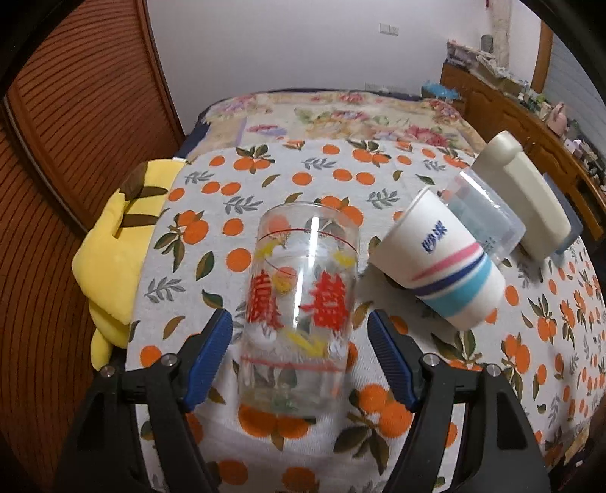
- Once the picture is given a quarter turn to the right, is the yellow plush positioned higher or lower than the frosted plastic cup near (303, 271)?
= higher
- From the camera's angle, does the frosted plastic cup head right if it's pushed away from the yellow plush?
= yes
